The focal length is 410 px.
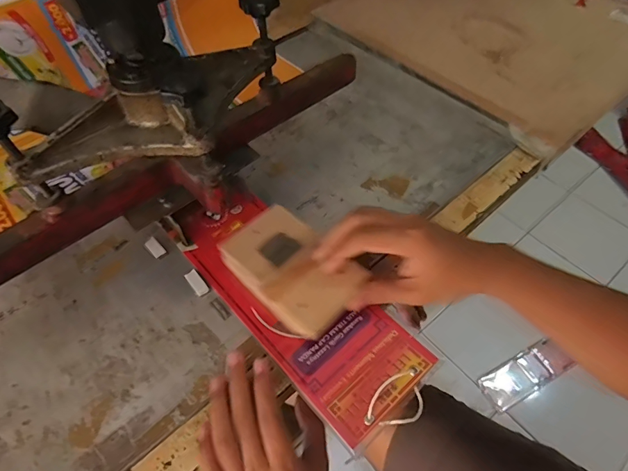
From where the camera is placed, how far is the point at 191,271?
1.361ft

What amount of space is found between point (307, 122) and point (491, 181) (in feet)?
0.82

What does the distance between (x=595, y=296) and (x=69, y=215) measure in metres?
0.49

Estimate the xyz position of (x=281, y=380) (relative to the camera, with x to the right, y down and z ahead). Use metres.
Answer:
(-0.029, 0.129, 0.363)

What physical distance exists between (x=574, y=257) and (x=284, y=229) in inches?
63.00

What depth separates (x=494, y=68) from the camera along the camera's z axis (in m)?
0.62

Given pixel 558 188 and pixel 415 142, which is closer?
pixel 415 142

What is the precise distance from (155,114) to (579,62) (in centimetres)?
62.4

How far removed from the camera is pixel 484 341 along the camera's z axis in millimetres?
1278

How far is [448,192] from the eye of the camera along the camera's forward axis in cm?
48.5

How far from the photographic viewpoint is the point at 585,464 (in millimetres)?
1149

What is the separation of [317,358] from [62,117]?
31.2cm

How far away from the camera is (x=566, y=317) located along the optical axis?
1.268 ft

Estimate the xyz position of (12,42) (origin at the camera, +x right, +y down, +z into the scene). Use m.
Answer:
(-0.363, -0.233, 0.492)

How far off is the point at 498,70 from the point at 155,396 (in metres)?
0.62

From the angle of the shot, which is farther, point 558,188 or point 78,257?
point 558,188

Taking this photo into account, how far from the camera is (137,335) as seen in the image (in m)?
0.39

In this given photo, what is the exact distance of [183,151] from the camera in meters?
0.34

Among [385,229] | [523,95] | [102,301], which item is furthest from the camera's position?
[523,95]

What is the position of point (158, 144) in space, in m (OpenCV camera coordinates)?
(-0.128, -0.076, 0.339)

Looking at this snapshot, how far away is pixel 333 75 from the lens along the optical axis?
508 millimetres

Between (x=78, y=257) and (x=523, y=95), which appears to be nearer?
(x=78, y=257)

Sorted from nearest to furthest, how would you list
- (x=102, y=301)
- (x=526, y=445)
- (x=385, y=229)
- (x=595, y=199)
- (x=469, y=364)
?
(x=385, y=229) < (x=102, y=301) < (x=526, y=445) < (x=469, y=364) < (x=595, y=199)
